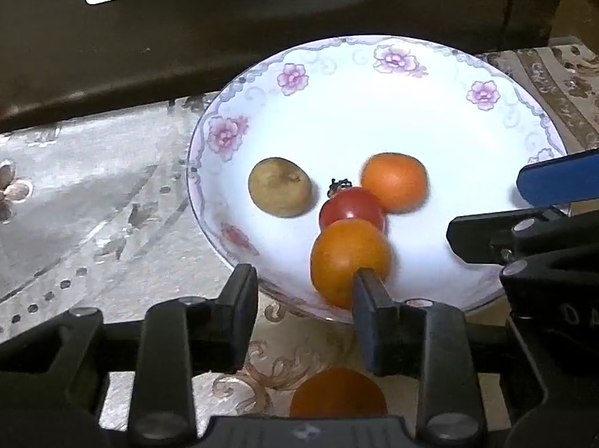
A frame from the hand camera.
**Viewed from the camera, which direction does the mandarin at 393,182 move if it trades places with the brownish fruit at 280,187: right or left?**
left

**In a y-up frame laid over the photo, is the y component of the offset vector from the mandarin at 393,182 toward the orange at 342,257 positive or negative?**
negative

